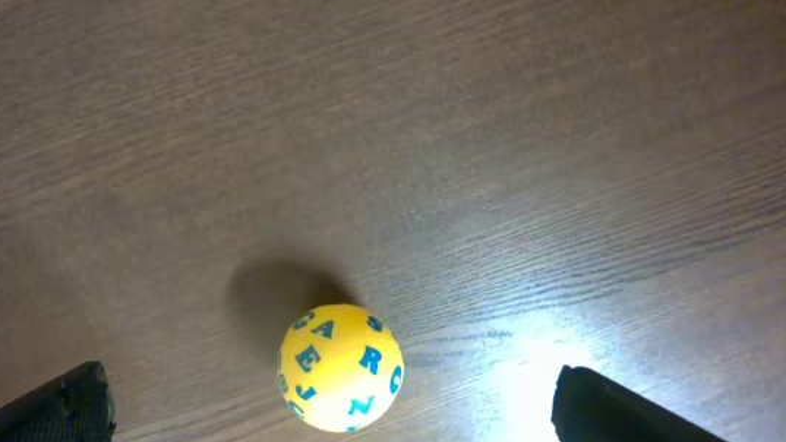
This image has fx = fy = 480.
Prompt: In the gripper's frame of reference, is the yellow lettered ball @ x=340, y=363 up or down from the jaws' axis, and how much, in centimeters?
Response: down by 8.8 cm

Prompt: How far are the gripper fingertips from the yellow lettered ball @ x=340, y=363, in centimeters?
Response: 13.8 cm

